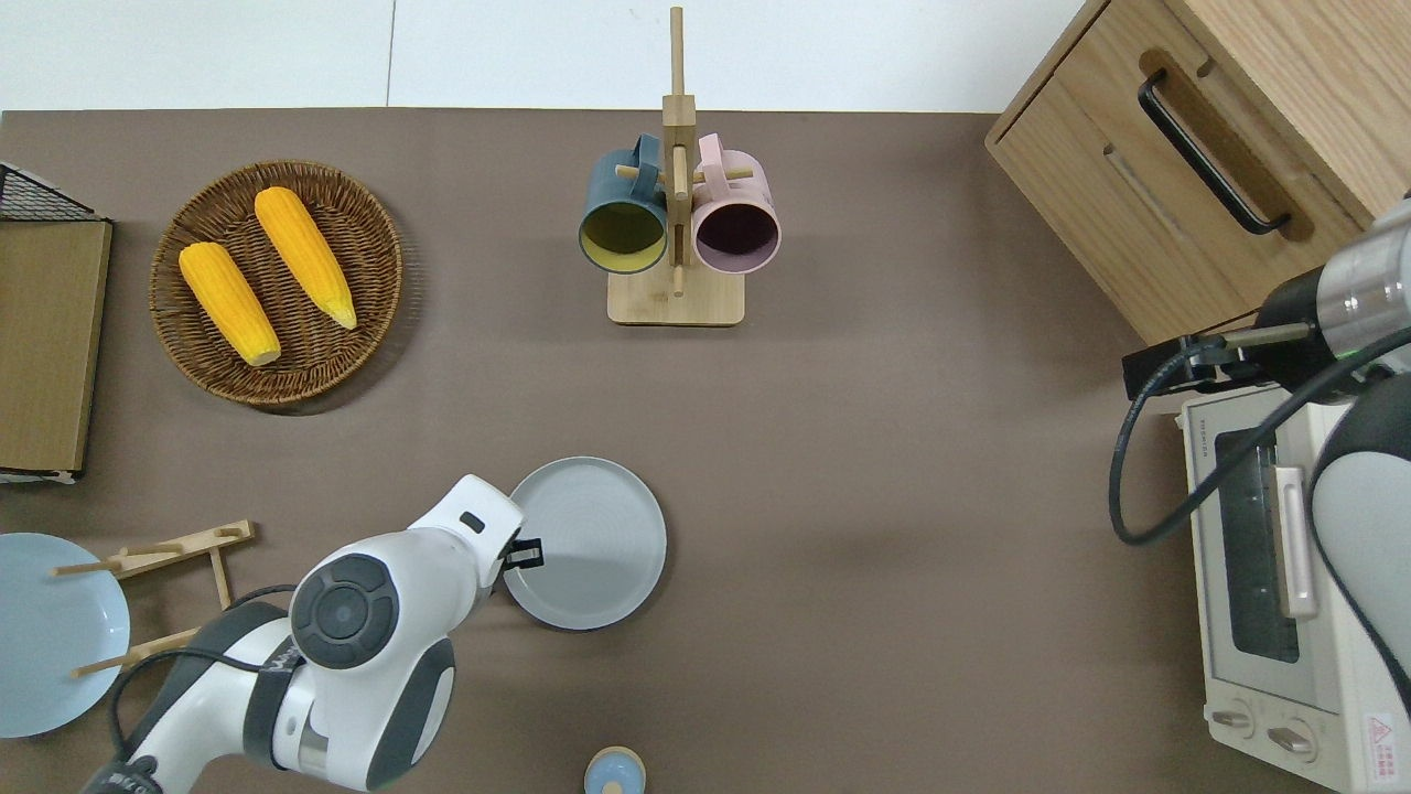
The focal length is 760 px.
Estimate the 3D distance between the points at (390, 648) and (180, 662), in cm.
15.8
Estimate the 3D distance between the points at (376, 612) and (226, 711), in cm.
13.5
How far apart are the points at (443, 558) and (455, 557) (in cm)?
3.3
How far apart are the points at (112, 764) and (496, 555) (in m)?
0.266
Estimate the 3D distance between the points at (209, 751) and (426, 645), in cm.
15.3
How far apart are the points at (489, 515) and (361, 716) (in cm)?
18.1
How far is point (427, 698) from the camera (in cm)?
52.8
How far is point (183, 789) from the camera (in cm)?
49.3
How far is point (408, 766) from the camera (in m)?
0.527
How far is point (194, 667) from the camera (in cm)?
51.3
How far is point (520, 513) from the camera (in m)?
0.642
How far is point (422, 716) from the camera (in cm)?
52.6
